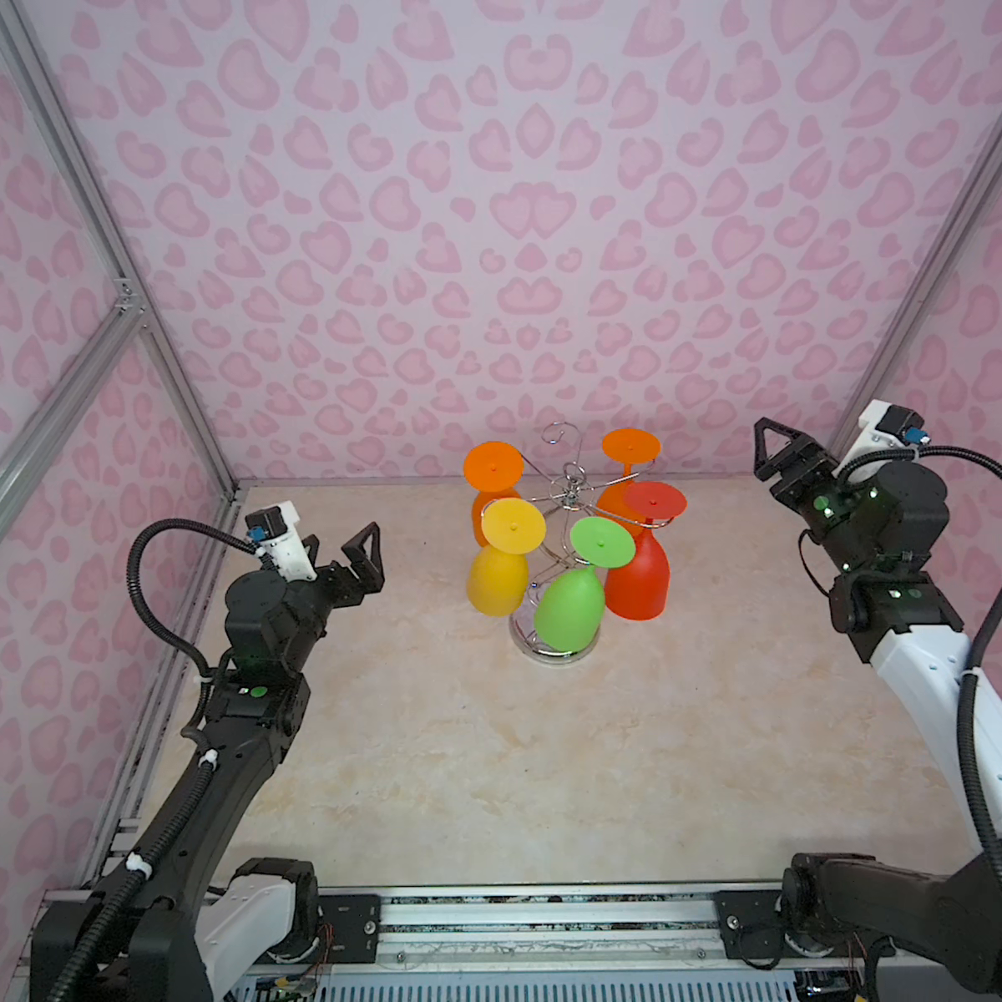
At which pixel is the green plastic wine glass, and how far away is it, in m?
(601, 545), 0.701 m
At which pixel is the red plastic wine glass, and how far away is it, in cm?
(643, 586), 81.5 cm
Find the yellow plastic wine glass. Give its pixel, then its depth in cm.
(500, 566), 79.7 cm
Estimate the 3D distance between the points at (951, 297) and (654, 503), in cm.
60.7
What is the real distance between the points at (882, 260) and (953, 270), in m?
0.096
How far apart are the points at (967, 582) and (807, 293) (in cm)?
49.5
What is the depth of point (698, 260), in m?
0.942
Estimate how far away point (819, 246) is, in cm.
92.0
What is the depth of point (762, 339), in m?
1.038
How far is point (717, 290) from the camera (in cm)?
97.5
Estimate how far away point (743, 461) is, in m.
1.244
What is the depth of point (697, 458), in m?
1.227
